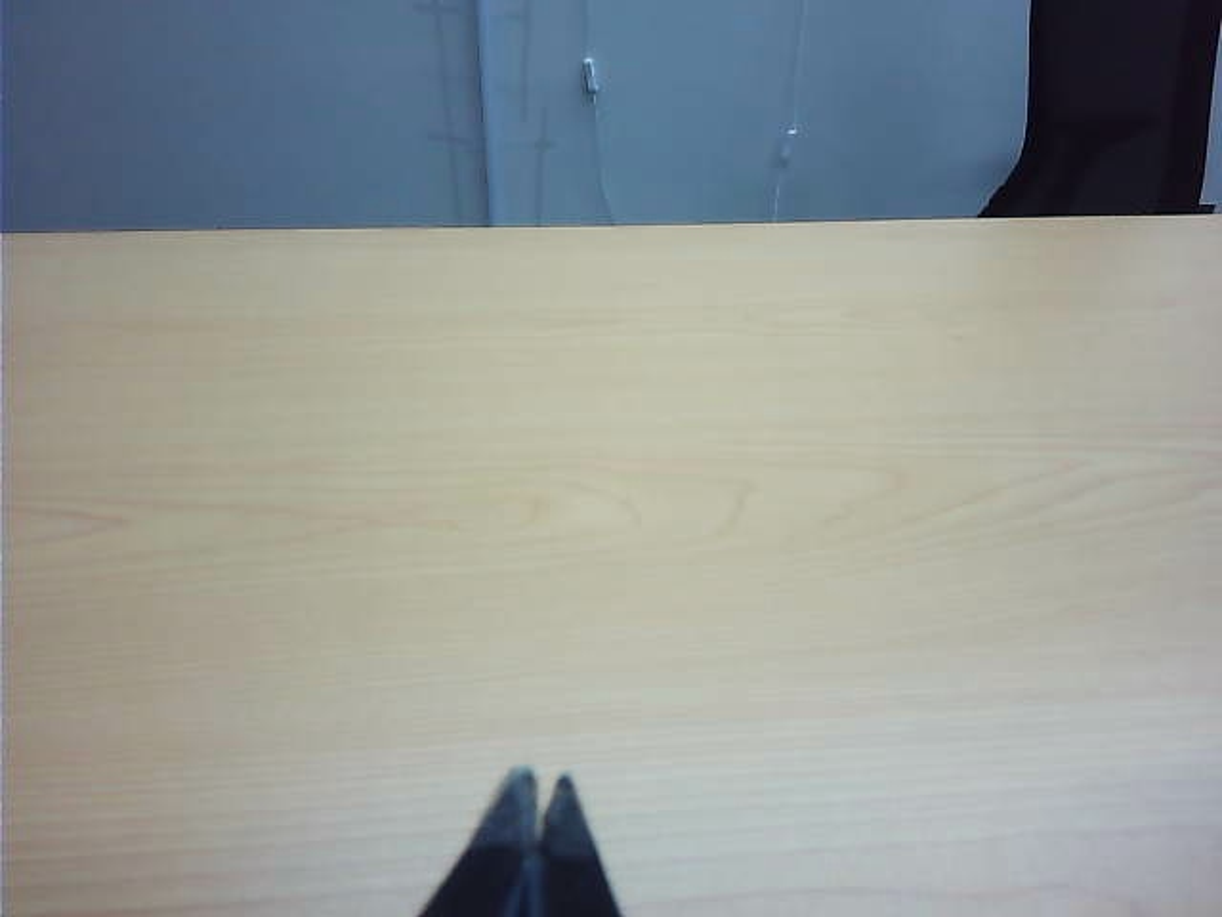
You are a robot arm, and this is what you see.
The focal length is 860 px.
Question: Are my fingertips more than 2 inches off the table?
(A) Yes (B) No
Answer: (A)

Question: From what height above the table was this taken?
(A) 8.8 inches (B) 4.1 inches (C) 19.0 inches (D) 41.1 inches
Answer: (A)

